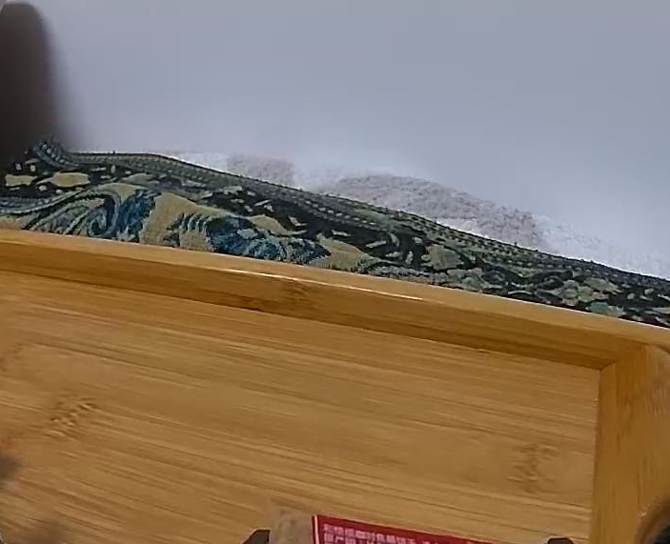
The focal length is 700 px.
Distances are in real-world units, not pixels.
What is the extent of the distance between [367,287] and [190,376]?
0.229 ft

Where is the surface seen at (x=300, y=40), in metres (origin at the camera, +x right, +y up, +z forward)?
(-0.024, 0.146, 0.431)

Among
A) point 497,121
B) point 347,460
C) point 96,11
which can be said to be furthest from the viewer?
point 96,11

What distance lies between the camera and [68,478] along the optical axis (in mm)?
193

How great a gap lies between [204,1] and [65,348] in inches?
11.21

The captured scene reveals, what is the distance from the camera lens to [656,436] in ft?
0.590

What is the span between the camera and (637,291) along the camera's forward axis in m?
0.323

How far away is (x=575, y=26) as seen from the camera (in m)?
0.357

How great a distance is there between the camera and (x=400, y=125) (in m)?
0.427

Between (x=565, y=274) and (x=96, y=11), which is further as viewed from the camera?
(x=96, y=11)

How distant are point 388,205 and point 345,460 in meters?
0.229

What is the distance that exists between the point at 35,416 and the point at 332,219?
189mm

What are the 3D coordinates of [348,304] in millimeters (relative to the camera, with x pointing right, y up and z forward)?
(5, -12, 255)

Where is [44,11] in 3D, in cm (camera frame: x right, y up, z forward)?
(-23.0, 20.9, 50.2)

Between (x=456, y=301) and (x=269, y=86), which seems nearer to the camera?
(x=456, y=301)

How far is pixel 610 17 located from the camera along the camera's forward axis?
0.347 meters

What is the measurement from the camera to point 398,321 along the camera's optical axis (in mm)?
251

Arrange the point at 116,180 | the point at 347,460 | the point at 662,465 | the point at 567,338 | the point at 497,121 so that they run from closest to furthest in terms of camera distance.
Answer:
the point at 662,465 → the point at 347,460 → the point at 567,338 → the point at 497,121 → the point at 116,180

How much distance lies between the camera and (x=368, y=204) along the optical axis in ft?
1.348

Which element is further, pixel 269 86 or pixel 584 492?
pixel 269 86

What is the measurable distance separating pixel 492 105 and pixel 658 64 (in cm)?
9.8

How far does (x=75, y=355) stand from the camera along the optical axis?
246mm
